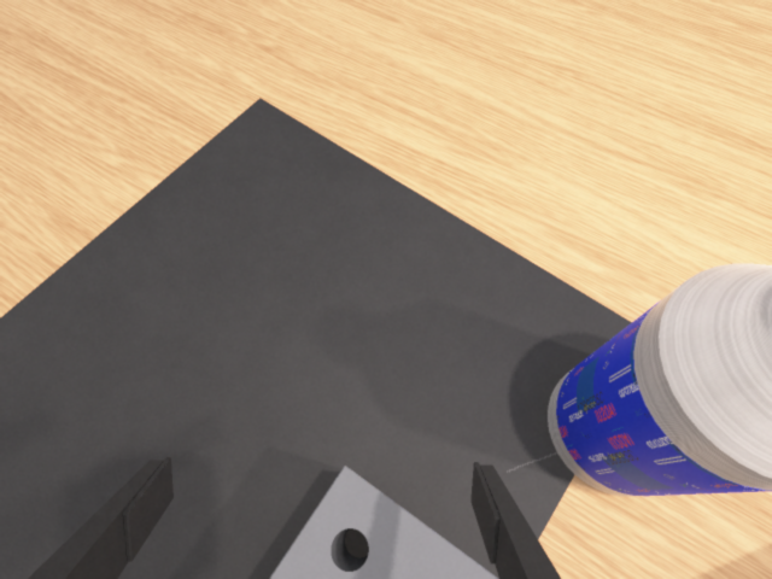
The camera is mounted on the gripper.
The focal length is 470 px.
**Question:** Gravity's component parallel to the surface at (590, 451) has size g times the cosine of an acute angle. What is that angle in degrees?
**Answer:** 0

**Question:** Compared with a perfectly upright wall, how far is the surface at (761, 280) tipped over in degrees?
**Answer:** 32

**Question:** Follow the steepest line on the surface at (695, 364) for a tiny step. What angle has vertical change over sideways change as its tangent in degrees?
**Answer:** 58

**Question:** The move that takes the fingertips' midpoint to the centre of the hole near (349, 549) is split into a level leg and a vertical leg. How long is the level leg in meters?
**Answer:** 0.021

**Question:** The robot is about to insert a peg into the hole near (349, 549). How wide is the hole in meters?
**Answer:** 0.014

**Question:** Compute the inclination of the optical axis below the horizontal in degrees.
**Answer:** 65

